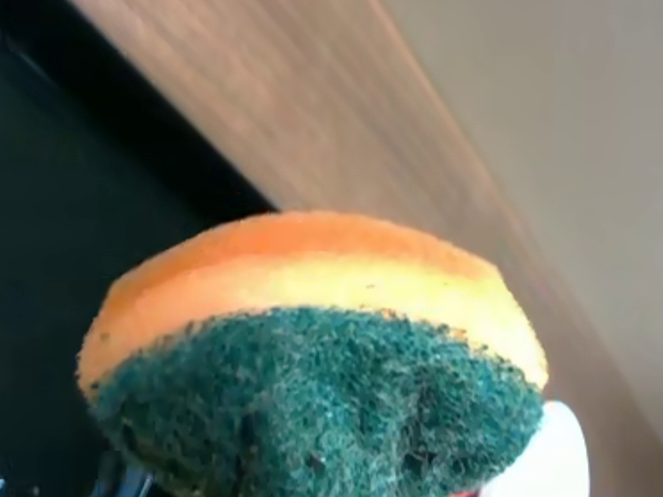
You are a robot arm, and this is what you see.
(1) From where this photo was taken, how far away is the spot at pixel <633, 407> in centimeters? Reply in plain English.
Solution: It's about 83.3 cm away.
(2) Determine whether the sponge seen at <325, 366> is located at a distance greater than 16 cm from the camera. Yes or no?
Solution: no
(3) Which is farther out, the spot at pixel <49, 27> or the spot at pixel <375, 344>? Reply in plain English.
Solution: The spot at pixel <49, 27> sits farther back.
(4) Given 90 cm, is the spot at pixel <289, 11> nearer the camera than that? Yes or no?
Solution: yes
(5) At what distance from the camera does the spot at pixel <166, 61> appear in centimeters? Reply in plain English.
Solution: Depth: 28.1 cm.
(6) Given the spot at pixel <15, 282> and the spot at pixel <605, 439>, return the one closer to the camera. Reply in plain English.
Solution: The spot at pixel <15, 282>, by the look of it.
